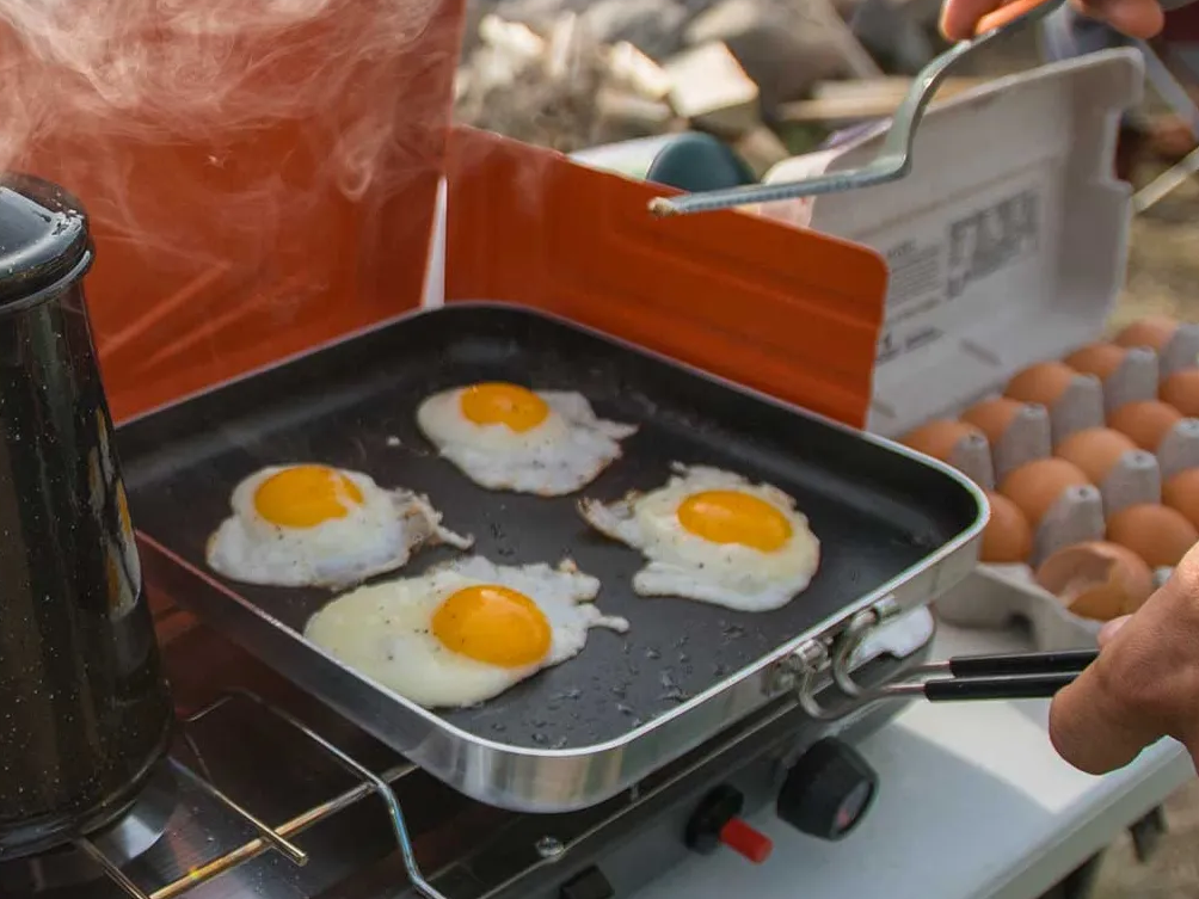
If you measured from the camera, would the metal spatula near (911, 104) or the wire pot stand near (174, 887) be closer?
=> The wire pot stand
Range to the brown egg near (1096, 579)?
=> 92.2 cm
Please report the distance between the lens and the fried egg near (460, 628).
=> 80.2 cm
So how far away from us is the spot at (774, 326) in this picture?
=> 90.6 cm
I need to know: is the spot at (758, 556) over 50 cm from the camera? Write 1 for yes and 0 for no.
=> 1
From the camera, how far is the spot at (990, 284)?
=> 111.4 cm
